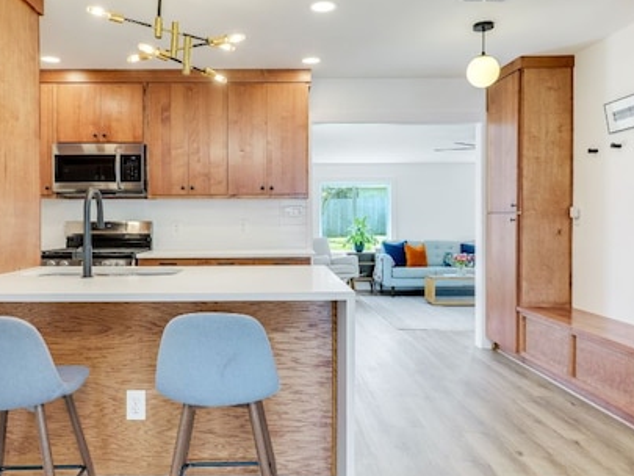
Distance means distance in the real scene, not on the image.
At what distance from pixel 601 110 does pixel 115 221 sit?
4141 mm

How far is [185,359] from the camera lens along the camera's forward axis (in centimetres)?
189

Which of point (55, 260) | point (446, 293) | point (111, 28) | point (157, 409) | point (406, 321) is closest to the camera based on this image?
point (157, 409)

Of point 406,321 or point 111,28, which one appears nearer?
point 111,28

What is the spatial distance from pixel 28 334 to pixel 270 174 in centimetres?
331

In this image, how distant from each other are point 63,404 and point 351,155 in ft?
26.7

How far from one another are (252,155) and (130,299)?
3213 mm

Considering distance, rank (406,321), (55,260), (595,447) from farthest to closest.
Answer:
(406,321), (55,260), (595,447)

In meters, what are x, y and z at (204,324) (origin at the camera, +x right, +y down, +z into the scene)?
(-0.37, 0.28, 1.87)

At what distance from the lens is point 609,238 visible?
13.5 feet

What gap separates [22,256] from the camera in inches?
117

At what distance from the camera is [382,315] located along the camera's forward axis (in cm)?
721

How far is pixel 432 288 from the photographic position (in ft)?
26.9

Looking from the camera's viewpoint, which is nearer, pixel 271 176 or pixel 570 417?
pixel 570 417

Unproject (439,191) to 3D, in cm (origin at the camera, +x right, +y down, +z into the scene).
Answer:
(229, -86, 1080)

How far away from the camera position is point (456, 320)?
6.88 metres

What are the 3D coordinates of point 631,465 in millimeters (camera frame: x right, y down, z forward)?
(1509, 1093, 2747)

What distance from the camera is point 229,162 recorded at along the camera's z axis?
5.00 m

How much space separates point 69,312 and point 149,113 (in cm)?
294

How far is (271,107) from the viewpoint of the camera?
5.00 m

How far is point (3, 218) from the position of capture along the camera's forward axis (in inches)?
109

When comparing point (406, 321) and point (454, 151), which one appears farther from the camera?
point (454, 151)

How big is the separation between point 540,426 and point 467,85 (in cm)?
317
